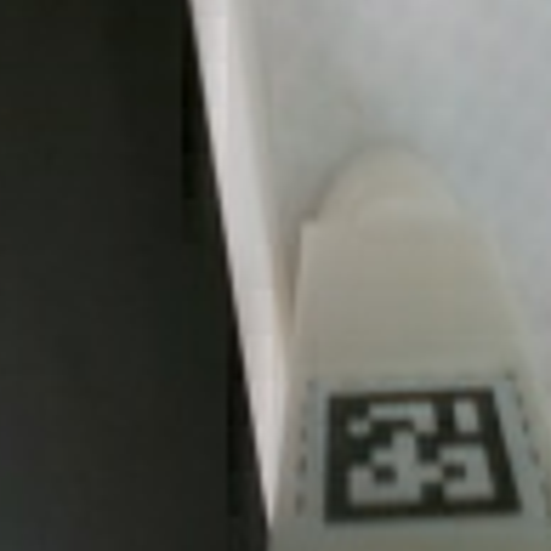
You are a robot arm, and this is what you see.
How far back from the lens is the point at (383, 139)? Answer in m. I'd say 0.175 m.
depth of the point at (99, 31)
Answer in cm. The point at (99, 31) sits about 17.6 cm away.
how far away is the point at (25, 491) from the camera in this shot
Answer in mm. Its depth is about 192 mm.
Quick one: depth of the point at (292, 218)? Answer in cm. The point at (292, 218) sits about 17.8 cm away.
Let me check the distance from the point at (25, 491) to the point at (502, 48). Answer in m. Approximately 0.110 m.
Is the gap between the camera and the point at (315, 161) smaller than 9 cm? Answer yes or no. No.
